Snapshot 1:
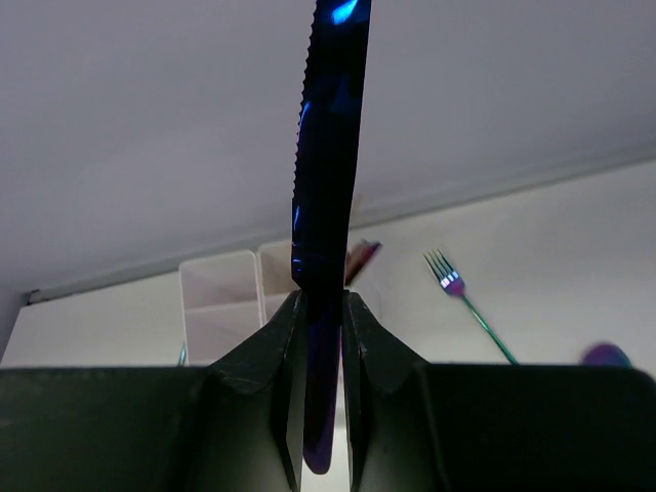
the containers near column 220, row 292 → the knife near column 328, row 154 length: 0.38 m
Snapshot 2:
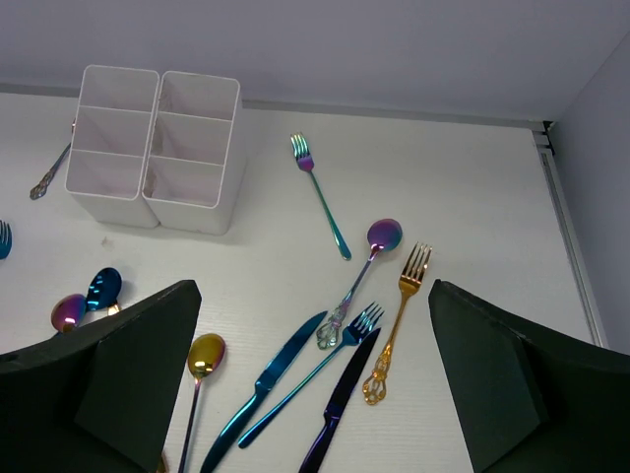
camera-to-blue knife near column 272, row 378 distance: 0.43 m
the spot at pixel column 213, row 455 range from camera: 0.39 m
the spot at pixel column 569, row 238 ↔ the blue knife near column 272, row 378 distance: 0.45 m
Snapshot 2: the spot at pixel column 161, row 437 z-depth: 0.12 m
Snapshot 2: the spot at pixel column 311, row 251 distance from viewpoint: 0.51 m
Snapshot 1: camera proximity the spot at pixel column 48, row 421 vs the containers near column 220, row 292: the spot at pixel column 48, row 421
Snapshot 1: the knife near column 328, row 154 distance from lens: 0.12 m
